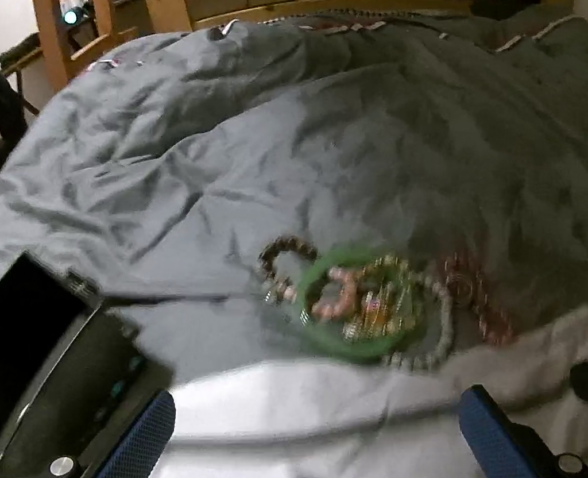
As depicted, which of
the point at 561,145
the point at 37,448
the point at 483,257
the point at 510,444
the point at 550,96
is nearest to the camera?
the point at 510,444

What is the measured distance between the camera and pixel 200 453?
158 millimetres

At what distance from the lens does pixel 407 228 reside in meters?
0.243

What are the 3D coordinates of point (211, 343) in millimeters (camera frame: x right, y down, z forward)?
(-53, 64, 212)

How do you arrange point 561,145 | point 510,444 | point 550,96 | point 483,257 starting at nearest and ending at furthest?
point 510,444, point 483,257, point 561,145, point 550,96

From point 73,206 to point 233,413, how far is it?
0.268m

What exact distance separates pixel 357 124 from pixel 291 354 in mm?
232

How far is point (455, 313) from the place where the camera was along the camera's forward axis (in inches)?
8.16

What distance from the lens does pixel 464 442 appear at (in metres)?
0.142

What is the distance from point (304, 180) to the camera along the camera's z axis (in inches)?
11.43

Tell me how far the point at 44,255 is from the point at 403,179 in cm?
33.8

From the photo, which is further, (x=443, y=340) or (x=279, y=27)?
(x=279, y=27)

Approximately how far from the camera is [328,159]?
1.006ft

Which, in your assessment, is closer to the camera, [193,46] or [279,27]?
[193,46]

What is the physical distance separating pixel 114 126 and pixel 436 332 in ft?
1.286

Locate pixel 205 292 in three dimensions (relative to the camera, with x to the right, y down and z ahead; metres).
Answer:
(-0.061, 0.036, 0.239)

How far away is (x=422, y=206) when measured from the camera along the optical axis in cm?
26.0

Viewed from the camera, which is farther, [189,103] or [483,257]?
[189,103]

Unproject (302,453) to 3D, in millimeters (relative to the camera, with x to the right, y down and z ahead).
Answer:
(3, 107, 155)

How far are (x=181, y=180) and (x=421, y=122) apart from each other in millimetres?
246

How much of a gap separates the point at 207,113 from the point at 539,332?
1.179 ft

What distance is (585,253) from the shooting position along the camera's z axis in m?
0.205

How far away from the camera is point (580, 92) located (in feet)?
1.154
